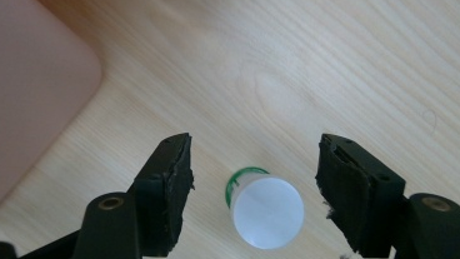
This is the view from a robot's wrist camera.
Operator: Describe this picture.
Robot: A black two-fingered gripper is positioned over a white-topped round object with a green edge on a light wooden surface, with a pinkish object at the left.
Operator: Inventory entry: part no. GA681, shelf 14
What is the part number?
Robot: GA681
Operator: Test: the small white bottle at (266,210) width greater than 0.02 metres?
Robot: yes
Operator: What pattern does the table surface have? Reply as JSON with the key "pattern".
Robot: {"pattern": "wood grain"}
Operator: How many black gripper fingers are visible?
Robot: Two
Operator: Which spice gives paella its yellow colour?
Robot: Saffron
